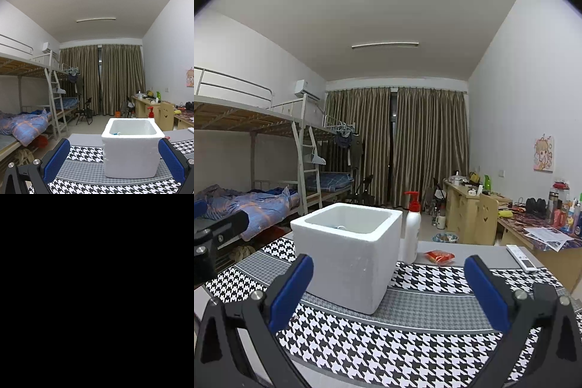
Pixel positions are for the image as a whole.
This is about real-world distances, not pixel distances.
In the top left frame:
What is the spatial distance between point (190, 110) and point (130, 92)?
2.84 m

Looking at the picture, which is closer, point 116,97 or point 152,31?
point 152,31

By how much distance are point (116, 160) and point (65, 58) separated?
4475 millimetres

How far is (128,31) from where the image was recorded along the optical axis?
3270mm

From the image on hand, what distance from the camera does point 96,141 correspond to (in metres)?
0.56

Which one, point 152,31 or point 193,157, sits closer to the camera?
point 193,157

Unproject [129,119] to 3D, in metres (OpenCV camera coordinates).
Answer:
(0.131, 0.088, 0.408)

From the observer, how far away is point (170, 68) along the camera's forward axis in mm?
1856

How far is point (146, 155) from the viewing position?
238mm

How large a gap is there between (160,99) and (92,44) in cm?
327.0

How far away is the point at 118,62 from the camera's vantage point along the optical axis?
3.86 m

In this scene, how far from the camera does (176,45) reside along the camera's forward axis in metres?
1.51

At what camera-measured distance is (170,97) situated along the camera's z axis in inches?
76.94

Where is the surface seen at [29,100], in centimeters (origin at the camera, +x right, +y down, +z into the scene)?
(-185.7, 4.7, 249.1)

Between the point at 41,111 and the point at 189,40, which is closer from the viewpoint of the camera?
the point at 189,40

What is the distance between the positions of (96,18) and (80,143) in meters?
3.27

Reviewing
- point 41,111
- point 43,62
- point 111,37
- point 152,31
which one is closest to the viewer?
point 41,111

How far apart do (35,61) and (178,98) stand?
3744mm

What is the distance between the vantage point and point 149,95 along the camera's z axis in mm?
2908

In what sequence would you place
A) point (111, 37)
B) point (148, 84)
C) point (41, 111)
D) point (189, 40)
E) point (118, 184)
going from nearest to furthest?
point (118, 184), point (189, 40), point (41, 111), point (148, 84), point (111, 37)

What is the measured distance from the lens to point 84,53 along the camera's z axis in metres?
3.99

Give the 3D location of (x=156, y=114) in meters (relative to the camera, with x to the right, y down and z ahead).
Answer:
(1.111, 0.317, 1.746)

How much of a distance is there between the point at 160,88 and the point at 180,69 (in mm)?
1001
